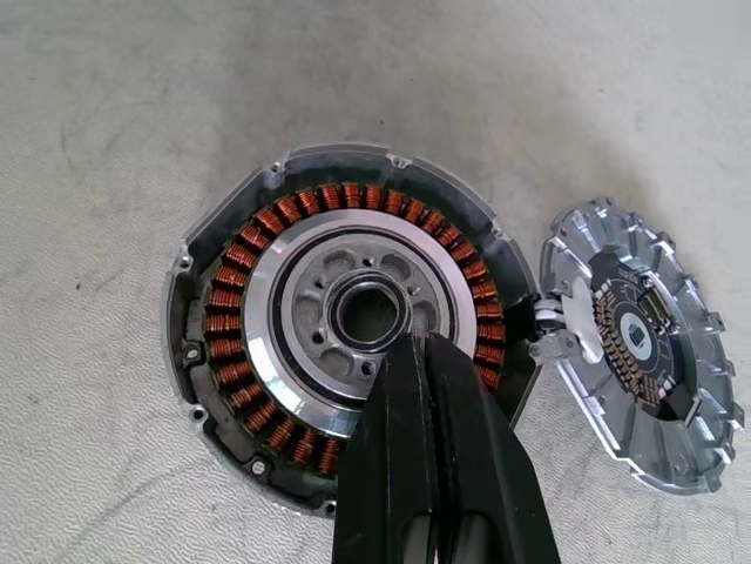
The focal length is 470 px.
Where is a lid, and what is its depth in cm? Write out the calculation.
Location: (645, 369)
Opposite edges: (562, 212), (718, 477)
Apparent size = √((718 - 562)² + (477 - 212)²) = 308 px
Real size ≈ 8.6 cm
Depth = focal length × real size / apparent size = 470 × 8.6 / 308 = 13.1 cm
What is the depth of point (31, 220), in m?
0.118
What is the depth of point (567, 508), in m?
0.130
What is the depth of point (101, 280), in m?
0.115
